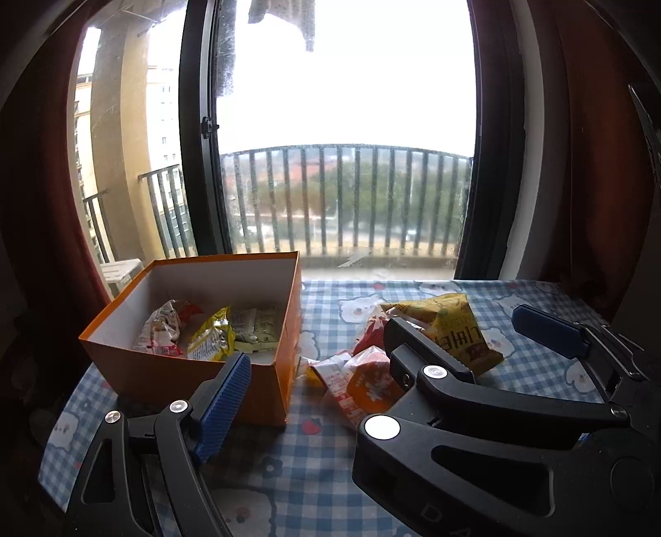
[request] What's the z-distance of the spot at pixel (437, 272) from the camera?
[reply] Roughly 783 mm.
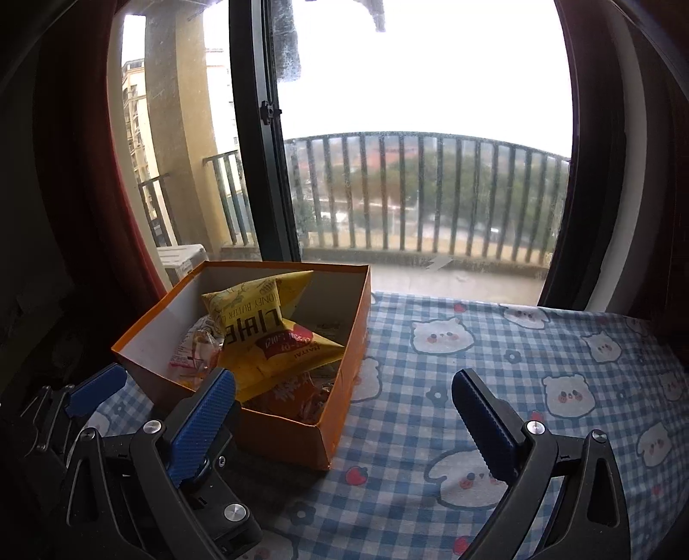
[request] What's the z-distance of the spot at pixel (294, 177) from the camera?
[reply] Roughly 623 mm.
